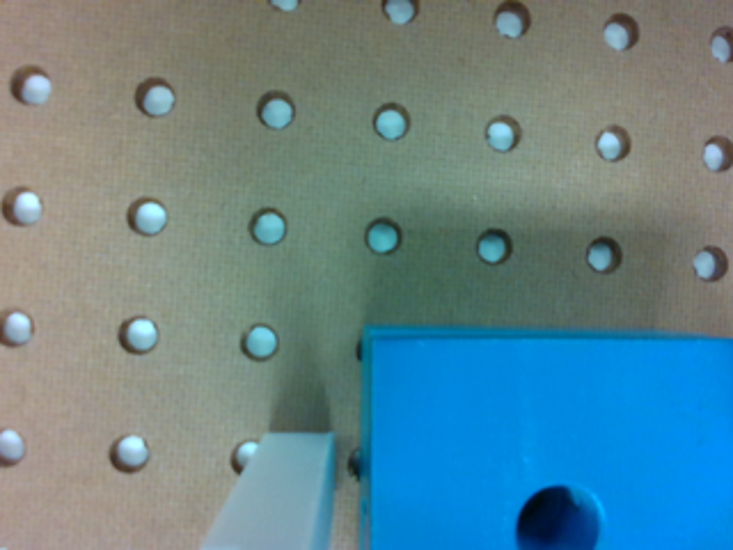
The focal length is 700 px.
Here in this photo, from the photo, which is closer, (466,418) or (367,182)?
(466,418)

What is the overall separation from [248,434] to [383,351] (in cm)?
4.6

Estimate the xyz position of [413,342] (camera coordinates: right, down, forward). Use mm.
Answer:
(8, 12, 125)

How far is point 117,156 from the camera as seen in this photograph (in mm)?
150

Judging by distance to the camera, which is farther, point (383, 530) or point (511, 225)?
point (511, 225)

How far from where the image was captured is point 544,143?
0.159 meters

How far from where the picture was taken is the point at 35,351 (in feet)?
0.489

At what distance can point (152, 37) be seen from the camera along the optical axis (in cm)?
15.0

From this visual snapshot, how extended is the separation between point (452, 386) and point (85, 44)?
104mm

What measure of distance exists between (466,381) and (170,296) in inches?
2.63

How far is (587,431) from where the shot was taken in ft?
0.422

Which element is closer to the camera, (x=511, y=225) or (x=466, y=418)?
(x=466, y=418)

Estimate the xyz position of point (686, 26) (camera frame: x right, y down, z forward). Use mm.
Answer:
(73, -57, 162)

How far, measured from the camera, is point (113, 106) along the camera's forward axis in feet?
0.491

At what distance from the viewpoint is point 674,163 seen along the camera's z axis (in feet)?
0.532

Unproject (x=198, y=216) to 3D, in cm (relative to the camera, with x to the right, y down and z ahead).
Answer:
(-3.7, -1.2, 15.2)

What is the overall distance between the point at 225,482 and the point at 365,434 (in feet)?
0.114

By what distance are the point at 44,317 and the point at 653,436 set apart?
0.124 m

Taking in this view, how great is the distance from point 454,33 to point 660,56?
0.157ft

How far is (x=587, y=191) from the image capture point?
16.0 cm

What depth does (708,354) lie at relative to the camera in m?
0.130
